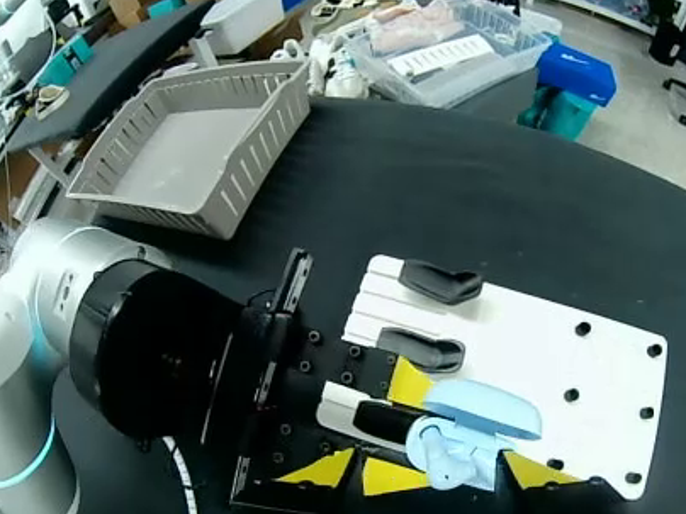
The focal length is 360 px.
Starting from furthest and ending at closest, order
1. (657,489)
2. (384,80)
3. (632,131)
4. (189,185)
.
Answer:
(632,131) → (384,80) → (189,185) → (657,489)

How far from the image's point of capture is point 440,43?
70.5cm

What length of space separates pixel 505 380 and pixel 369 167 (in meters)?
0.27

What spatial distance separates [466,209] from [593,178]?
0.544 ft

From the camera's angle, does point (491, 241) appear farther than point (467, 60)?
No

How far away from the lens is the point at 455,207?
34.9cm

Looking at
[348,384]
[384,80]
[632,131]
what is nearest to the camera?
[348,384]

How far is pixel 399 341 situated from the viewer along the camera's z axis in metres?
0.26

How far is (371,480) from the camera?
0.13 meters

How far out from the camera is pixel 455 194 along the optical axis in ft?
1.17

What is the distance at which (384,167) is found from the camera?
39.4 centimetres

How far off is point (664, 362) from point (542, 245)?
6.72 inches

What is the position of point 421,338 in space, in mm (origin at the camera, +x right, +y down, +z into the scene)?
(59, 62, 261)

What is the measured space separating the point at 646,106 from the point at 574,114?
1.01 m

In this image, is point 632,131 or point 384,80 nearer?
point 384,80

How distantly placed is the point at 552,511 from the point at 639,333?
0.28 meters

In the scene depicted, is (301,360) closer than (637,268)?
Yes

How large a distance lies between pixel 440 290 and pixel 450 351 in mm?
54

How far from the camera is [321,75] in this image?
86.2cm

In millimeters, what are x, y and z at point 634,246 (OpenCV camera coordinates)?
(300, -24, 286)

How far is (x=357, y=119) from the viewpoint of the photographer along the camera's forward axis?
444 mm

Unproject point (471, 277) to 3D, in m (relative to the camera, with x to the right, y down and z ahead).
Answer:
(0.101, 0.015, 0.271)

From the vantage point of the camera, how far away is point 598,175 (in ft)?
1.10
